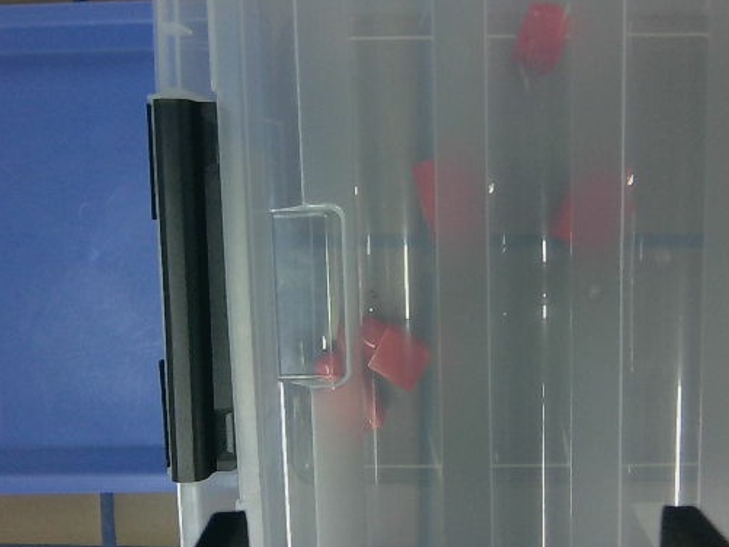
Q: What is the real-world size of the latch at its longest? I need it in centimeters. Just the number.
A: 17
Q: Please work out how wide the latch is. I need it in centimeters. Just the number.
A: 3
